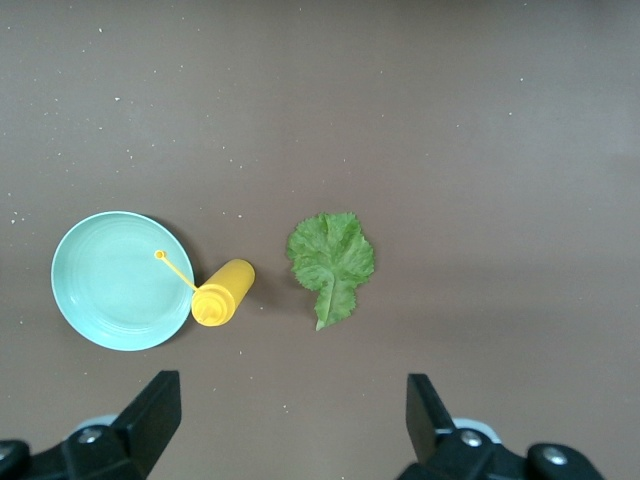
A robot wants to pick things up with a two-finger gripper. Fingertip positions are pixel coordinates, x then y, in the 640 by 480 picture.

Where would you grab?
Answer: [[195, 279], [241, 318]]

